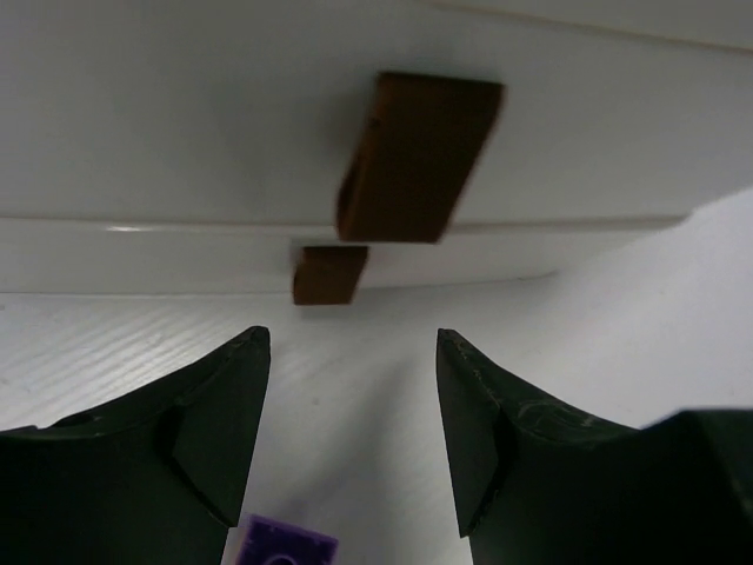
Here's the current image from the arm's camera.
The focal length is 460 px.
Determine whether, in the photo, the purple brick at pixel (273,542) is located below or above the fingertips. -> below
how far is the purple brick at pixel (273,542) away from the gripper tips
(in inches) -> 2.9 inches
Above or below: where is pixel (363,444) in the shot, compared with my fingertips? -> below
